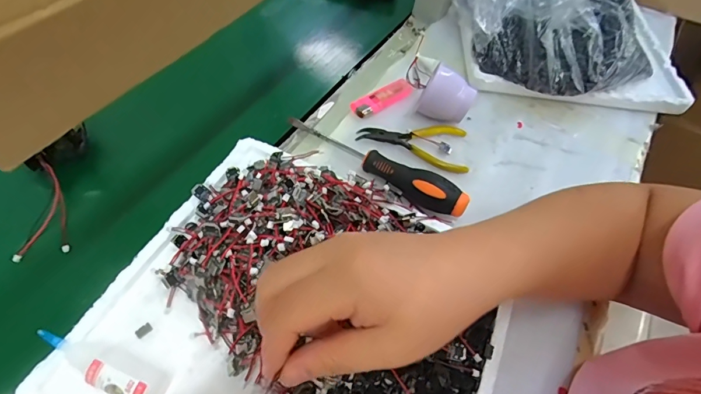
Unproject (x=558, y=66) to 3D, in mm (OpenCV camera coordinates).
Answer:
(236, -147, 452)

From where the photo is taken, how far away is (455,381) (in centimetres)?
28.1

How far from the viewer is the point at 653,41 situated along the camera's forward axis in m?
0.57

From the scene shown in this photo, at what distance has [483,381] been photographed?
280 mm

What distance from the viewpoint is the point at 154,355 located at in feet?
0.90

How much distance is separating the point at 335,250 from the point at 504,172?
0.937ft

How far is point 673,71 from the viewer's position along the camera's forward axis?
519 millimetres

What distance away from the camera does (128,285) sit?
11.62 inches

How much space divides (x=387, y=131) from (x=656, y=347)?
0.28m

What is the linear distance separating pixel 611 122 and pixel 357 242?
436mm

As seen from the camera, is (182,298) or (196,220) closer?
(182,298)

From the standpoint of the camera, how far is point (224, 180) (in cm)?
35.1

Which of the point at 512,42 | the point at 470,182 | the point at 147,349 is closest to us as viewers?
the point at 147,349

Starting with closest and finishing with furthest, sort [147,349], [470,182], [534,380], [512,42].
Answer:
[147,349] → [534,380] → [470,182] → [512,42]

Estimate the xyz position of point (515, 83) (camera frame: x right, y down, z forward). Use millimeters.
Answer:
(191, -131, 463)

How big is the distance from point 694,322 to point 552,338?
0.10 m

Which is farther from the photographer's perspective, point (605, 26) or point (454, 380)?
point (605, 26)

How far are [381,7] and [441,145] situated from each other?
279mm

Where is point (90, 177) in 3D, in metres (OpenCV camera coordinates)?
(-0.263, -0.020, 0.405)

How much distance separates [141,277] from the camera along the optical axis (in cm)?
30.0

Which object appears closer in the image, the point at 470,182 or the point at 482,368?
the point at 482,368

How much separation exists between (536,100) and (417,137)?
17.2 cm

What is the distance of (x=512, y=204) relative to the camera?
1.312 ft
